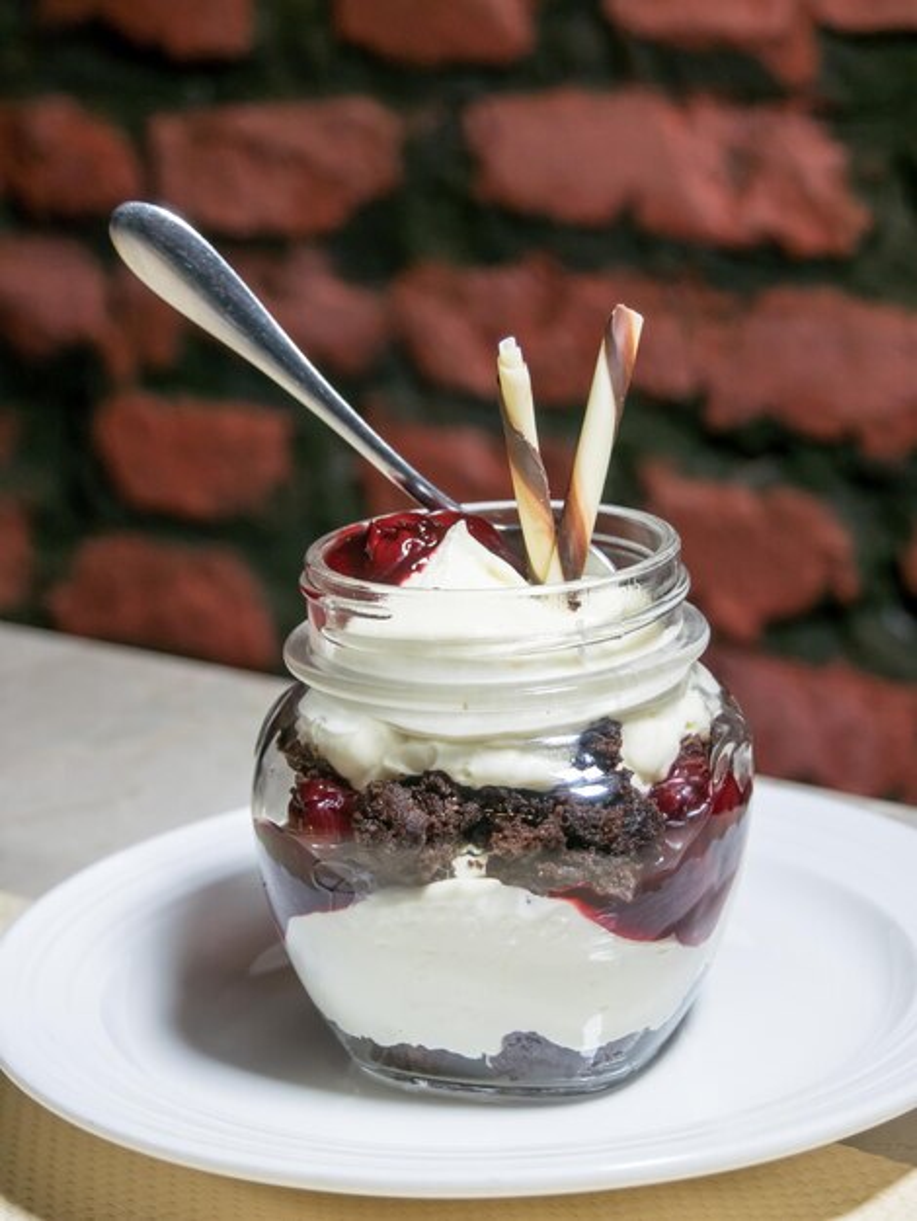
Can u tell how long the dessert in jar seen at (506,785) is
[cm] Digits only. 11.5
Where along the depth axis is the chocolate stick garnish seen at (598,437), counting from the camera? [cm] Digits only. 49.0
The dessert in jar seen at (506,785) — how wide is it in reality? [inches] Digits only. 3.0
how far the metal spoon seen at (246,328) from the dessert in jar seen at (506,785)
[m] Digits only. 0.088
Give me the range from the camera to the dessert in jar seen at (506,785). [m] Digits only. 0.461
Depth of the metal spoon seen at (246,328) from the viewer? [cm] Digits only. 48.6
